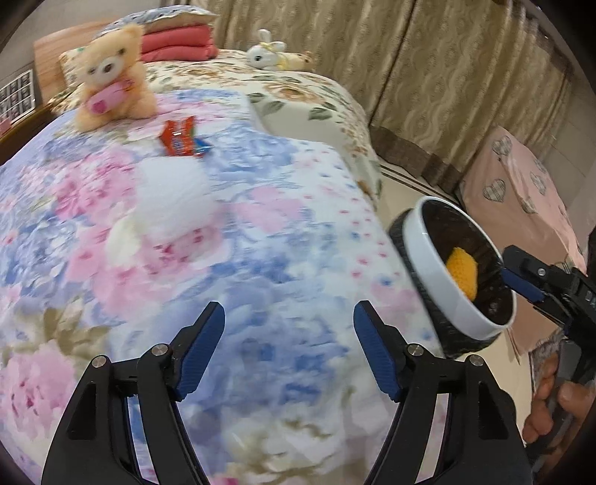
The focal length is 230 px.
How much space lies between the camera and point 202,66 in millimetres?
605

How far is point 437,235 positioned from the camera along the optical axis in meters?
0.306

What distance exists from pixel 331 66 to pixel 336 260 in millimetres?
1657

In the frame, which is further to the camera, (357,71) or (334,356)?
(357,71)

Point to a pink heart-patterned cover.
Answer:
(517, 194)

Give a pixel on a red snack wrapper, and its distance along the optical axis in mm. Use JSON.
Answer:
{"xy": [180, 137], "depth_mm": 233}

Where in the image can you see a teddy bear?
(111,82)

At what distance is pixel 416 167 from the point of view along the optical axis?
157.9 cm

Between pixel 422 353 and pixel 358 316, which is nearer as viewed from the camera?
pixel 422 353

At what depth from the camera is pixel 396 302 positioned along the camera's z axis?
0.594 feet

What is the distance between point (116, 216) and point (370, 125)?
68.69 inches

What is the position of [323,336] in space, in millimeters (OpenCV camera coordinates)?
(26, 64, 152)

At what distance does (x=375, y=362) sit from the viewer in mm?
82

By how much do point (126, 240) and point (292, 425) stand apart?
0.626ft

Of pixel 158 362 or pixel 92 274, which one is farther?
pixel 92 274

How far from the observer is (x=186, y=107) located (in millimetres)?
380

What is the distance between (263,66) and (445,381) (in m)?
1.056

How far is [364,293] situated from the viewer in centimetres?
18.2

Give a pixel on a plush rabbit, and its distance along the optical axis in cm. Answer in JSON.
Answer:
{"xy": [268, 50], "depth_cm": 69.9}

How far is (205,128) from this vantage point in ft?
1.047

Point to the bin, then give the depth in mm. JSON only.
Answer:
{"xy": [428, 257], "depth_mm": 188}

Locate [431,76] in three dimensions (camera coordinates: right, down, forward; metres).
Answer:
(1.027, -1.199, 1.056)

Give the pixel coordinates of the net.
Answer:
(462, 274)
